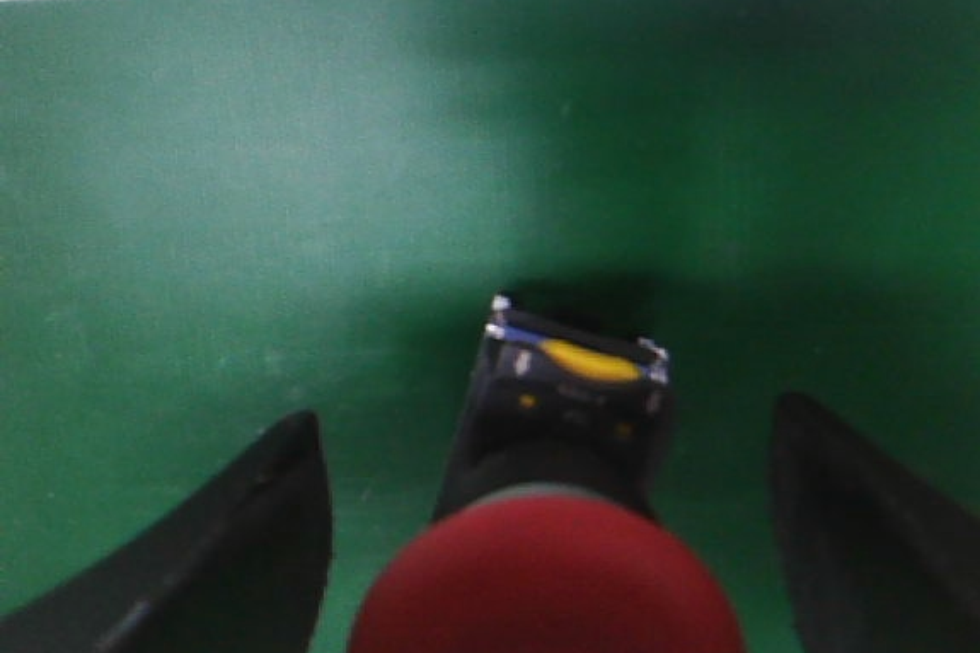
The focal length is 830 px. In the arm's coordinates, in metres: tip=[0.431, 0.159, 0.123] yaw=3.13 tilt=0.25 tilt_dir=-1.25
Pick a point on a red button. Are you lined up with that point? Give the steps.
Red button: at (551, 600)
Spot straight below the gripper: (556, 467)
Error right in the picture ≈ 0.002 m
Error up in the picture ≈ 0.002 m
Picture right, in the arm's axes = (cos(yaw), sin(yaw)) = (cos(3.13), sin(3.13)) = (-1.000, 0.012)
Picture up, in the arm's axes = (-sin(yaw), cos(yaw)) = (-0.012, -1.000)
Move = error right * picture right + error up * picture up = 0.002 * (-1.000, 0.012) + 0.002 * (-0.012, -1.000) = (-0.002, -0.002) m
Goal = tip + move = (0.431, 0.159) + (-0.002, -0.002) = (0.429, 0.157) m
Length of the move = sqrt((-0.002)^2 + (-0.002)^2) = 0.003 m
Lined up (within 0.02 m)? 0.003 < 0.02, so yes
